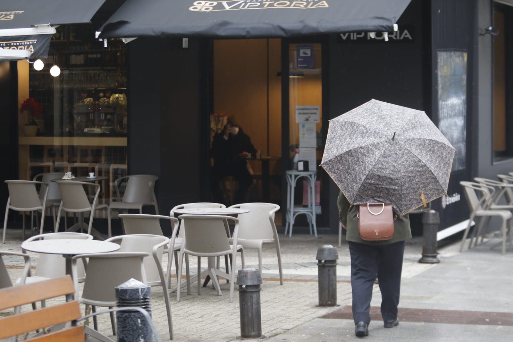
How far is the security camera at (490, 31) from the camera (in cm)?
2320.3
